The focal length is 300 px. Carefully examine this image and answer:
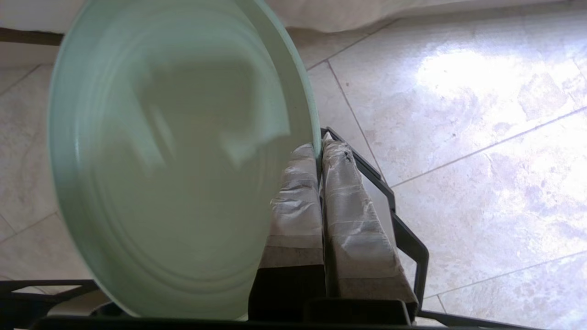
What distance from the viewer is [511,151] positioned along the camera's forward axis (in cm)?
63.5

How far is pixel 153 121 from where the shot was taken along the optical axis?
19.1 centimetres

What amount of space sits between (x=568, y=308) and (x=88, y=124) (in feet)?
3.447

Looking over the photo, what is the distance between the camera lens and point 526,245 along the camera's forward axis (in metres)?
0.696

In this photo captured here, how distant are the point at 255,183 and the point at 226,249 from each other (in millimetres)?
49

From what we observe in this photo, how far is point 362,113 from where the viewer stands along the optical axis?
65.8 centimetres

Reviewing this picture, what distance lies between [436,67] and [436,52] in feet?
0.094

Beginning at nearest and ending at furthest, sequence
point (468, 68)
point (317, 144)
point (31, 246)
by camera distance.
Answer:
1. point (317, 144)
2. point (468, 68)
3. point (31, 246)

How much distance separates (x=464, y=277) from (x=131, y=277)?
0.798 metres

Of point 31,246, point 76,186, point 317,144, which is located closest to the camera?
point 317,144

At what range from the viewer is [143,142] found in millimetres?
195

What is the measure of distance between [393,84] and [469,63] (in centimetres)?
15.2

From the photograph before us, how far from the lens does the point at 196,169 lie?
0.631 feet

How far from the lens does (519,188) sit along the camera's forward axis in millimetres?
657

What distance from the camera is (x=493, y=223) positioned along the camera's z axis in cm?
69.1

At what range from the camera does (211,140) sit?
18.6 centimetres

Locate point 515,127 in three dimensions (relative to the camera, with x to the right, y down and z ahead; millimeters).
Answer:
(465, -83, 619)

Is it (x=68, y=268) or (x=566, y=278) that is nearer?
(x=566, y=278)

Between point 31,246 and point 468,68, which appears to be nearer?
point 468,68

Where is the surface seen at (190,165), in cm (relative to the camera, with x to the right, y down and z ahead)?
(-6.8, -0.1, 19.3)

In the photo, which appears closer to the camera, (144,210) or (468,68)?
(144,210)

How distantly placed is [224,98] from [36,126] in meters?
0.922

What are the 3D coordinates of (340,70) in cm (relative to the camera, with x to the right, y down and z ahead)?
(9.9, -20.7, 63.7)
